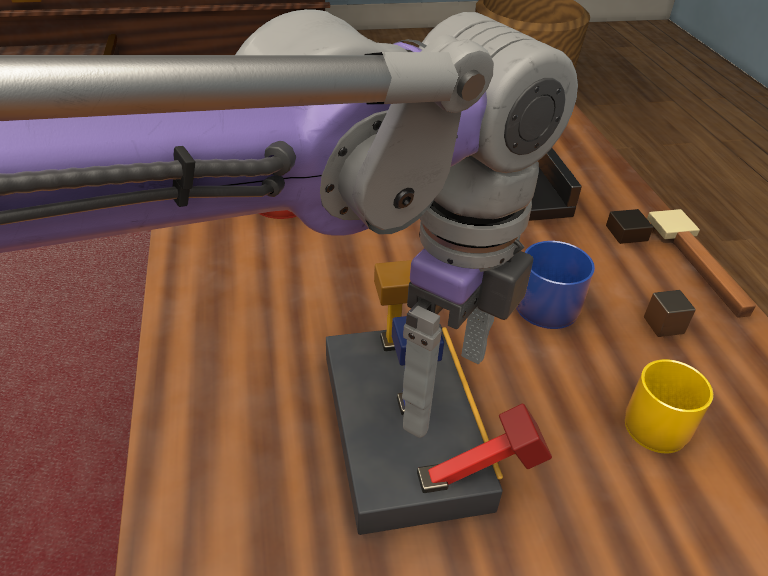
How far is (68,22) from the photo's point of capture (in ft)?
7.620

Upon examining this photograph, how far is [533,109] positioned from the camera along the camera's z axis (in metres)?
0.341

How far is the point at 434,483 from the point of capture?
21.42 inches

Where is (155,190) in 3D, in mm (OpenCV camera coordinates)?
(-81, -35, 239)

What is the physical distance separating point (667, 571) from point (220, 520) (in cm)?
36.4

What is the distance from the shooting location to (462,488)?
1.799 feet

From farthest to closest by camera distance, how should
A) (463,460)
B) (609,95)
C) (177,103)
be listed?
1. (609,95)
2. (463,460)
3. (177,103)

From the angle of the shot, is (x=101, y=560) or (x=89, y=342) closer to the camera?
(x=101, y=560)

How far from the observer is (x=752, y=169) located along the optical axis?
2.588 metres

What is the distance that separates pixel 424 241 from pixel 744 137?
2847 mm

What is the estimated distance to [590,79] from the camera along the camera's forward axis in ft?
10.402

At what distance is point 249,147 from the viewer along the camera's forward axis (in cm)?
25.7

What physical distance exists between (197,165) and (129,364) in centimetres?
158.3

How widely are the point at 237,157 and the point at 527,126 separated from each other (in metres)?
0.161

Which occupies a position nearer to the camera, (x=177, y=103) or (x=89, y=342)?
(x=177, y=103)

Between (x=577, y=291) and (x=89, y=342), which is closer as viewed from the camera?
(x=577, y=291)

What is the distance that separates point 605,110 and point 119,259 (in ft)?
6.881

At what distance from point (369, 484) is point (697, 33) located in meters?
3.832

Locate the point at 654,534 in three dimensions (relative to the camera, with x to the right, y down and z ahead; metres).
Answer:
(0.226, 0.206, 0.561)

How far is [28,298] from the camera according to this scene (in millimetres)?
1864

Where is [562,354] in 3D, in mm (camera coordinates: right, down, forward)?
(190, 71, 715)

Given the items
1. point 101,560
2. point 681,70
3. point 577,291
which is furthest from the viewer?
point 681,70

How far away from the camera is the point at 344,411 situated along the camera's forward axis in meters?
0.603
